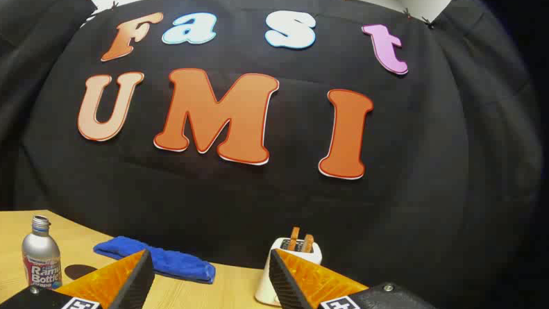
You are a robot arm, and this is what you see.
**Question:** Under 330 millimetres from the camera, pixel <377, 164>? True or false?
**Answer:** False.

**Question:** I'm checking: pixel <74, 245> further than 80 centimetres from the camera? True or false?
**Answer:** False.

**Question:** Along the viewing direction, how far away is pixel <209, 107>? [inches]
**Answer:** About 25.6 inches.

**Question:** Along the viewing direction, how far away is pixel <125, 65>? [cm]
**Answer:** About 69.5 centimetres.

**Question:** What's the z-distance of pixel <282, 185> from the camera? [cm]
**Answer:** About 61.8 centimetres.

